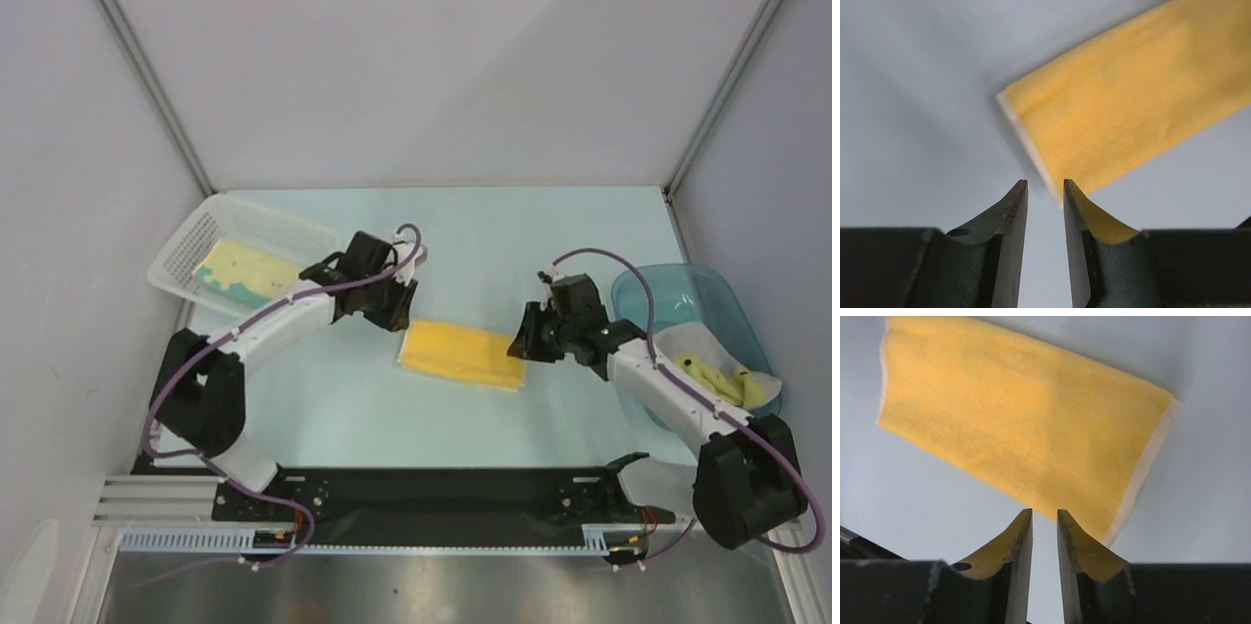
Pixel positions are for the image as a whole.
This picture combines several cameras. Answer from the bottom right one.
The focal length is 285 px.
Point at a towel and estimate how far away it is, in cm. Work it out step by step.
Location: (1020, 423)
Endpoints: (977, 478), (1044, 342)
Span in the image = sqrt((1044 - 977)^2 + (478 - 342)^2) = 152 px
True span ≈ 13.1 cm
Depth = focal length * true span / span in the image = 285 * 13.1 / 152 = 24.6 cm
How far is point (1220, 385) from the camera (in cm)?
17.8
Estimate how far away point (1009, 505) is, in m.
0.28
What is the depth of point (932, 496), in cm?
32.3
